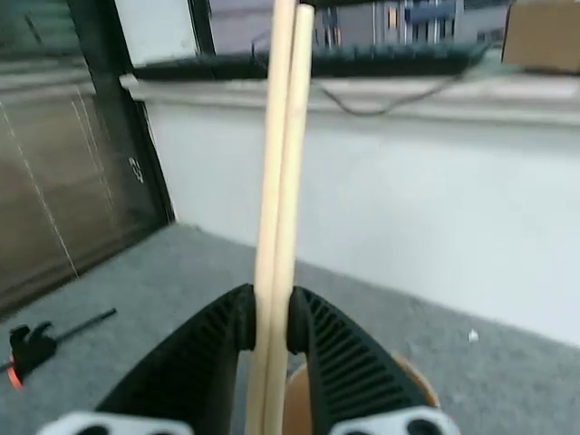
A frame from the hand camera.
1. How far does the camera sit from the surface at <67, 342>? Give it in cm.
The depth of the surface at <67, 342> is 49.6 centimetres.
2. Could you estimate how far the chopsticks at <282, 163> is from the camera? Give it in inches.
The camera is separated from the chopsticks at <282, 163> by 5.0 inches.
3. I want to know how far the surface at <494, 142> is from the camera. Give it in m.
Relative to the camera, the surface at <494, 142> sits at a depth of 0.373 metres.
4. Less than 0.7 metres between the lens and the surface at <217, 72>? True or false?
true
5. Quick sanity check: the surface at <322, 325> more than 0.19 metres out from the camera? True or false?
false
